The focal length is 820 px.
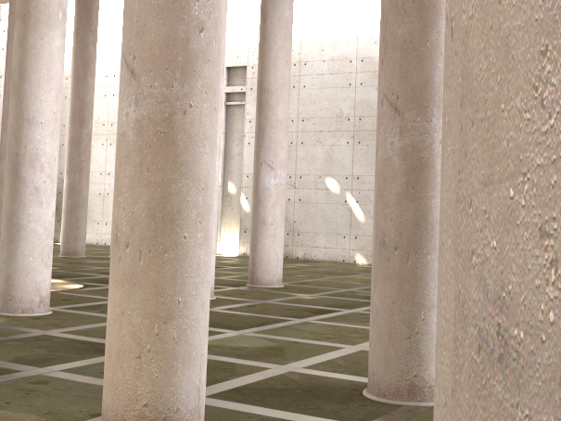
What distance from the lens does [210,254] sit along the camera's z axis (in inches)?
259

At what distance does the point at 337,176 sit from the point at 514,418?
28.1m

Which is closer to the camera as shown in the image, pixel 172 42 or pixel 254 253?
pixel 172 42

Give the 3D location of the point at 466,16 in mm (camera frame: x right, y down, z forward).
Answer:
(408, -425, 1769)

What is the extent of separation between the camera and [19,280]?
502 inches

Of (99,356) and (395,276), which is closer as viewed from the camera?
(395,276)

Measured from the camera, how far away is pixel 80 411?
7.06m

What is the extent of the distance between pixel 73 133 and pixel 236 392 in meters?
20.6

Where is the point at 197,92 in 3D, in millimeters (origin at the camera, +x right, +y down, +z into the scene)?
(-644, -913, 6320)

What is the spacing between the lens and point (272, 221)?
19139mm

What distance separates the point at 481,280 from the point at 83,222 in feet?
86.9

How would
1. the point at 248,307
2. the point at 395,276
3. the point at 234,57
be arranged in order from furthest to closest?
1. the point at 234,57
2. the point at 248,307
3. the point at 395,276

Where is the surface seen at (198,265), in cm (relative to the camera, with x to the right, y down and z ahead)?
(-63, 42, 639)

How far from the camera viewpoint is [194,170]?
20.8ft

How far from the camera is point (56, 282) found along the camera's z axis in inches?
722

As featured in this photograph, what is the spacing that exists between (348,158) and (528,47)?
2788 centimetres

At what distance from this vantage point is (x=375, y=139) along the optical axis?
2886cm

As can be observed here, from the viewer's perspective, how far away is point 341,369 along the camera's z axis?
935 centimetres

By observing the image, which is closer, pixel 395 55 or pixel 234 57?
pixel 395 55

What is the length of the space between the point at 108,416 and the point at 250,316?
7.37 meters

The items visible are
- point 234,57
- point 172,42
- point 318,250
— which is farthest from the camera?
point 234,57

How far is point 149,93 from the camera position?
20.5 ft

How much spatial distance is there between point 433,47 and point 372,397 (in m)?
3.38
